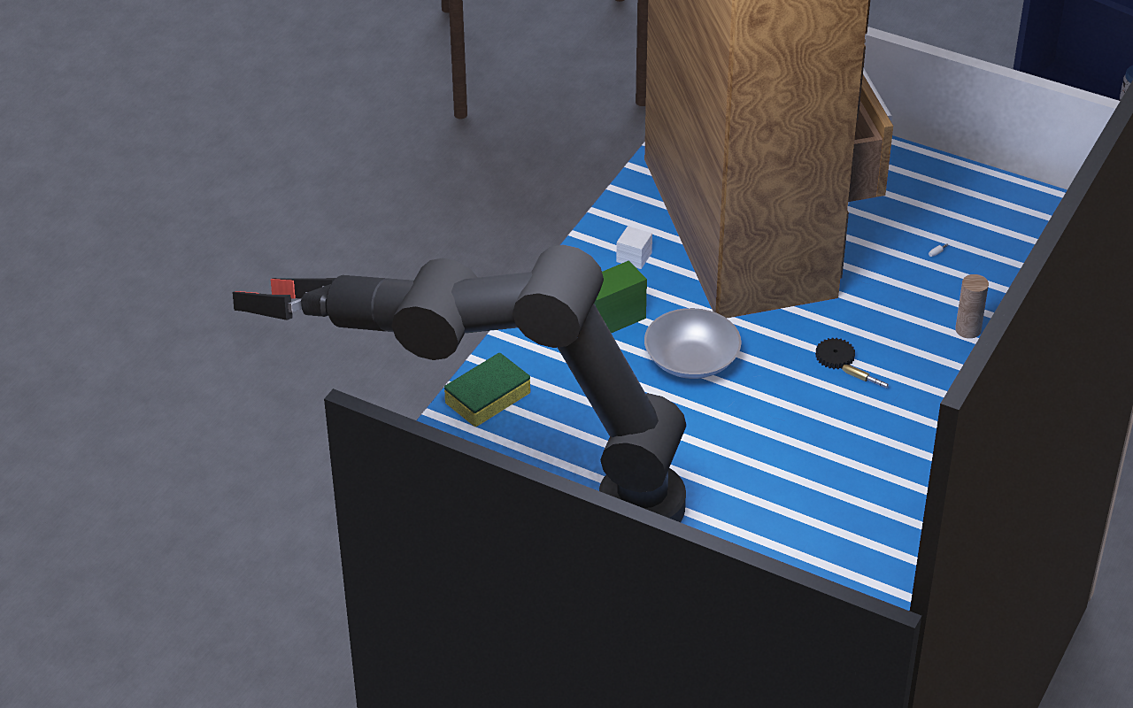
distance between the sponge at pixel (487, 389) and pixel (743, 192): 0.42 m
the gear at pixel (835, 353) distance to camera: 3.08 m
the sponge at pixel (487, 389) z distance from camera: 3.01 m
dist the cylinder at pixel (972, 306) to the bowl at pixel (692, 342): 0.37 m
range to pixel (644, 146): 3.38 m
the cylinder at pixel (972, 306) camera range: 3.08 m
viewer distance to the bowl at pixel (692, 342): 3.11 m
